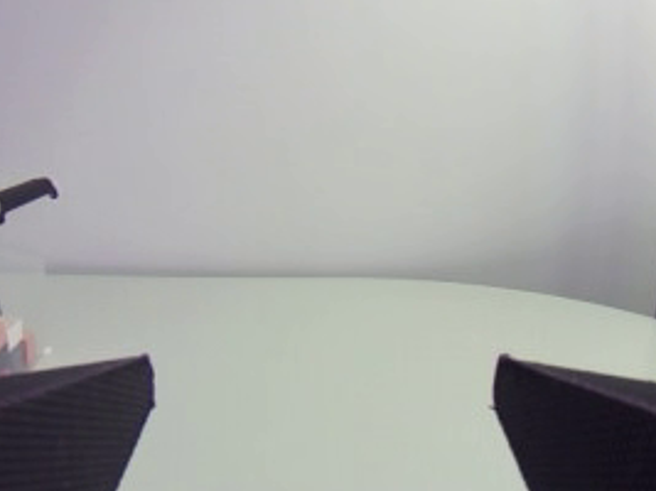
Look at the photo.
[request] How far into the scene is point column 480, row 192, counting from the camera? No need to be exact. Tell me briefly.
[reply] Somewhere near 83 cm.
[request] In terms of depth, which comes first from the camera: point column 8, row 111 or point column 625, row 421? Answer in a sentence.
[reply] Point column 625, row 421 sits closer.
[request] What is the distance between the camera and point column 271, row 45? No need to be exact. Tell me briefly.
[reply] Around 74 cm.
[request] Compare the depth of point column 600, row 354 and point column 367, row 180. Which is farther? Answer in a sentence.
[reply] The more distant is point column 367, row 180.
[request] How far off is point column 79, row 74 from whoever took this picture? No need to be exact. Tell me briefly.
[reply] Looks like 73 cm.
[request] Can you estimate how far point column 625, row 421 is from point column 600, row 354? No need to be exact. Tell me briefly.
[reply] Just about 56 cm.
[request] Work out how far point column 271, row 45 is from point column 367, row 180. No need to be exact. Tell me briefly.
[reply] About 24 cm.
[request] Could you work out the distance between point column 480, row 192 and point column 8, row 111? No need to be exact. Tell me briefly.
[reply] 73 cm or so.
